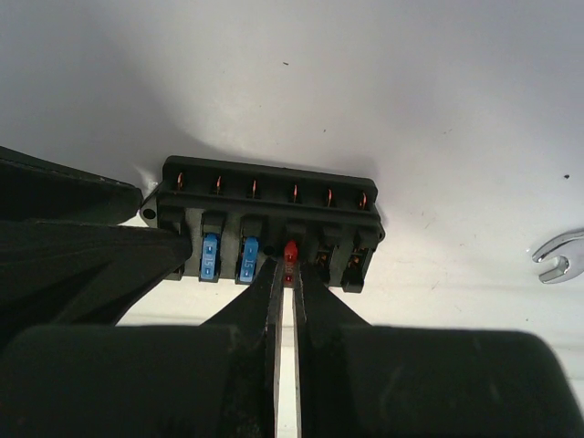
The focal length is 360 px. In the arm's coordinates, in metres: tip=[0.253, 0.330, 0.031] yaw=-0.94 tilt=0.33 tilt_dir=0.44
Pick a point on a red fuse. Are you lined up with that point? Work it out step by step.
Red fuse: pixel (290, 250)
Spot straight below the gripper: (280, 252)
Error right in the image ≈ 0.004 m
Error up in the image ≈ 0.006 m
Image right, in the arm's axes = (cos(yaw), sin(yaw)) = (cos(-0.94), sin(-0.94)) = (0.590, -0.808)
Image up, in the arm's axes = (-sin(yaw), cos(yaw)) = (0.808, 0.590)
Move = error right × image right + error up × image up = 0.004 × (0.590, -0.808) + 0.006 × (0.808, 0.590) = (0.007, 0.000) m
Target = tip + move = (0.253, 0.330) + (0.007, 0.000) = (0.260, 0.330) m
Length of the move = √(0.007² + 0.000²) = 0.007 m
Lined up (within 0.02 m)? 0.007 < 0.02, so yes
